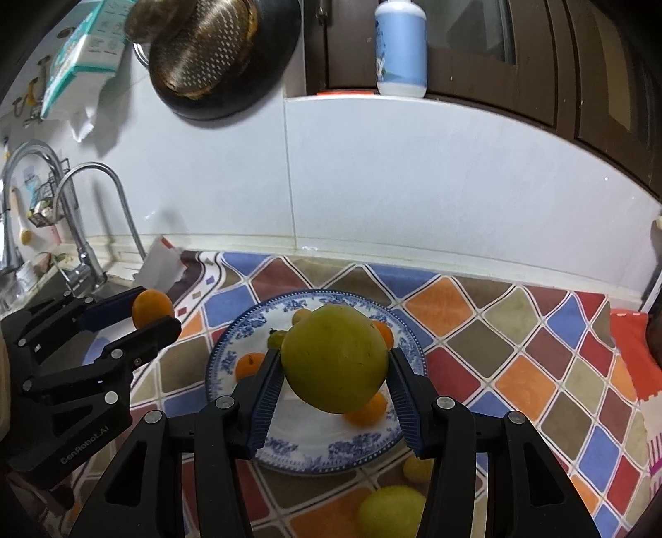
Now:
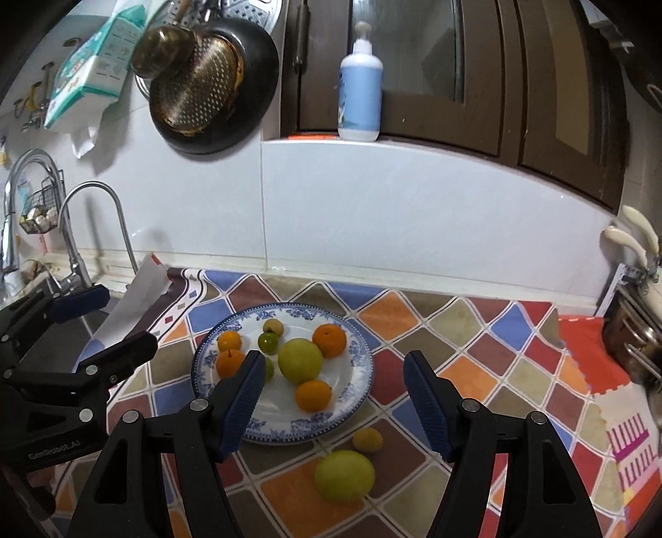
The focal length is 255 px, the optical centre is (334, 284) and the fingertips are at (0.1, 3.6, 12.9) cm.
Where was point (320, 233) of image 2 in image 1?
[360, 206]
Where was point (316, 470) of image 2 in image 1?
[360, 509]
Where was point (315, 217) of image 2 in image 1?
[354, 187]
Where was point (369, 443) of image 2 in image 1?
[423, 472]
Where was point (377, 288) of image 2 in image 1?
[427, 272]
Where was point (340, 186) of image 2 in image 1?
[384, 150]
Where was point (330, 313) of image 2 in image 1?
[372, 302]
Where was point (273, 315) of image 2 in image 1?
[304, 305]
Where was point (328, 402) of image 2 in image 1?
[376, 418]
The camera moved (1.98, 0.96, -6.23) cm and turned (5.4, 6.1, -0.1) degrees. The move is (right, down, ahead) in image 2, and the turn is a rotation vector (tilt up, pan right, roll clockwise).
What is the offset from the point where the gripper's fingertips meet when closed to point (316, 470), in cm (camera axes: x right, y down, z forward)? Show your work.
In image 1: (360, 509)
Lens distortion: too large to triangulate
Depth by eye ≈ 16.9 cm
Right of the camera ≈ -1.5 cm
Down from the camera ≈ 15.3 cm
Offset = (right, down, depth) - fingertips = (-1.5, 15.3, 16.9) - (0.1, 3.6, 12.9) = (-1.6, 11.7, 4.0) cm
Is that point where the fingertips would close? no
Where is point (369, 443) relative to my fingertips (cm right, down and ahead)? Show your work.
In image 1: (423, 472)
Lens distortion: too large to triangulate
Depth by eye ≈ 19.8 cm
Right of the camera ≈ 3.2 cm
Down from the camera ≈ 14.5 cm
Offset = (right, down, depth) - fingertips = (3.2, 14.5, 19.8) - (0.1, 3.6, 12.9) = (3.1, 10.9, 6.9) cm
Is that point where the fingertips would close? no
